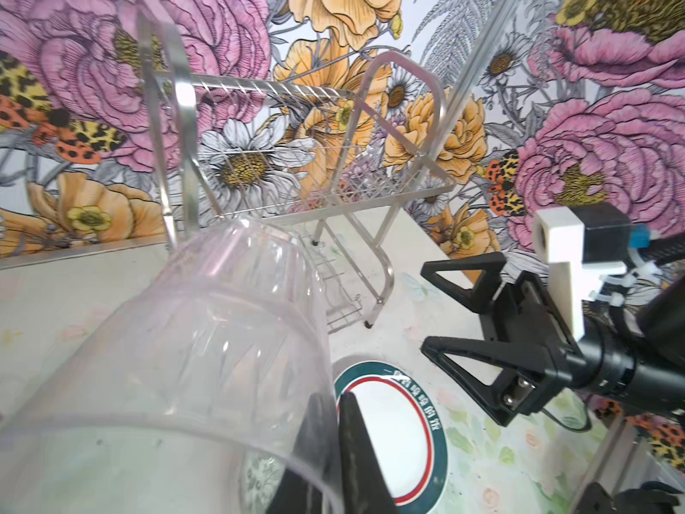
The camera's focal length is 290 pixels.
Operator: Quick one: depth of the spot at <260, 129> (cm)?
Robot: Maybe 56.3 cm.
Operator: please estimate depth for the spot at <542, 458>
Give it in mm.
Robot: The spot at <542, 458> sits about 538 mm away.
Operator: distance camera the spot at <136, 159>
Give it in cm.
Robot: It's about 47.9 cm away.
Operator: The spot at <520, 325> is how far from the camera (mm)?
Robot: I'd say 252 mm.
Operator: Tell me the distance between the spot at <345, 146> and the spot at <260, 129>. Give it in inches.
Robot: About 6.9 in apart.
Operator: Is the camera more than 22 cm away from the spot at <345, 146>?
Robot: yes
